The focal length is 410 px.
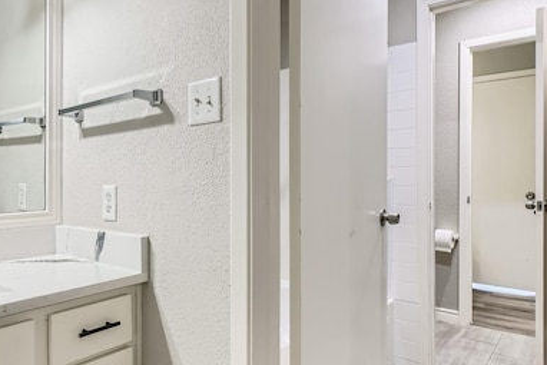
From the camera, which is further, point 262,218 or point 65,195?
point 65,195

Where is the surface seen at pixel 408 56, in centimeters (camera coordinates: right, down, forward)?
(77, -73, 241)

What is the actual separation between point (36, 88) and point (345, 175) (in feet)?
3.73

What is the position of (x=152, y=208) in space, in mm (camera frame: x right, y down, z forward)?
(-345, 72, 1125)

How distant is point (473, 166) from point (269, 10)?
369cm

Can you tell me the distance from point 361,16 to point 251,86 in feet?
2.44

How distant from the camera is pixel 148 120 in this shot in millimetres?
1134

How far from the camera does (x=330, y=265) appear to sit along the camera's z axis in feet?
4.12

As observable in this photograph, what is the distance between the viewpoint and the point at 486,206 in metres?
4.08

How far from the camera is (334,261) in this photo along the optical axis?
128 cm

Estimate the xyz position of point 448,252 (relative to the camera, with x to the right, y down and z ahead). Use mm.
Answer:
(1261, 506, 3124)

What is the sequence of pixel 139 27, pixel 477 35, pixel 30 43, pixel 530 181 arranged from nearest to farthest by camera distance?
pixel 139 27
pixel 30 43
pixel 477 35
pixel 530 181

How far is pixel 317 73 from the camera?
1169mm

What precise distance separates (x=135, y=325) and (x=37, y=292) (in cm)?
31

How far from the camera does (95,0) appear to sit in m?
1.31

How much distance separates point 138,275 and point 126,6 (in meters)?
0.81

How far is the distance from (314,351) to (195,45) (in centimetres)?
90

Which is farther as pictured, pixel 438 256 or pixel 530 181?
pixel 530 181

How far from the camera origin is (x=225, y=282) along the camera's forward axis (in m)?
0.97

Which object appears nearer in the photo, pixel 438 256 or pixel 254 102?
pixel 254 102

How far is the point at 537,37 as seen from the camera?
235cm

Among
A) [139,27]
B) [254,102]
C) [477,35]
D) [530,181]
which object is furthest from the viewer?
[530,181]

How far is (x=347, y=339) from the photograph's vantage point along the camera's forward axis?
1385mm
